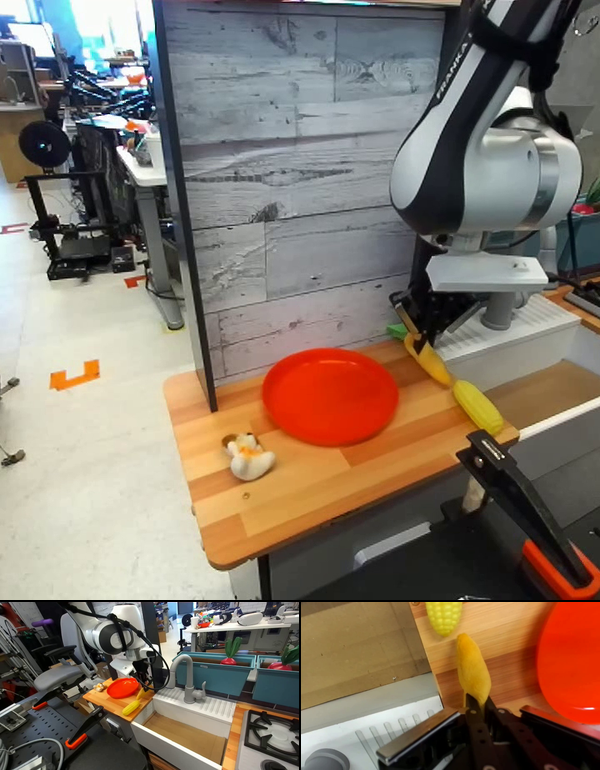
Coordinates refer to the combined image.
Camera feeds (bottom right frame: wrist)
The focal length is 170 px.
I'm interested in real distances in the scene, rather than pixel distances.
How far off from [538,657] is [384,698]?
20.2 centimetres

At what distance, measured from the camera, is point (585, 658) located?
19.1 cm

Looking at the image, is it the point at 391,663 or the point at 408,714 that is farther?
the point at 391,663

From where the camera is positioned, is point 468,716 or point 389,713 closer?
point 468,716

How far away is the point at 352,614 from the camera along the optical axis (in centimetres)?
25.0

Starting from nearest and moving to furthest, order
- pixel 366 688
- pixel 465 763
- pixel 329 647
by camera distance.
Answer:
1. pixel 465 763
2. pixel 329 647
3. pixel 366 688

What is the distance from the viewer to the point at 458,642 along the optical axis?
6.44 inches

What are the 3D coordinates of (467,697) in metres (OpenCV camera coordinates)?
(0.016, 0.010, 0.160)

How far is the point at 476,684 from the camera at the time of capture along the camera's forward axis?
14.6 cm

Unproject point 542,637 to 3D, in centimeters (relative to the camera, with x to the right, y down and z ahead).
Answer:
(9.3, -5.0, 17.3)

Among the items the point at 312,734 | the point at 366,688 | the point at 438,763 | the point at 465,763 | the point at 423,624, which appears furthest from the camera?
the point at 366,688

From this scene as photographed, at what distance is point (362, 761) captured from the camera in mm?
228

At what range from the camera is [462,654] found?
0.157 m

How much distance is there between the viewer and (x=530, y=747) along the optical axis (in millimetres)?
83

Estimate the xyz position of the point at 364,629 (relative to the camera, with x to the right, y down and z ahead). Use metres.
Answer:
(-0.130, -0.087, 0.260)

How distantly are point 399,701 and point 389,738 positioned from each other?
0.049 meters

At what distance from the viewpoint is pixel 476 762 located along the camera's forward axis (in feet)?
0.236

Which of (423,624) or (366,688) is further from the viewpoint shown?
(366,688)

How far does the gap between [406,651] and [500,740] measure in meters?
0.218

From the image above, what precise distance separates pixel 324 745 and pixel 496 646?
0.238m

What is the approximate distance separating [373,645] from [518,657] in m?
0.217

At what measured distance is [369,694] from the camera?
281mm
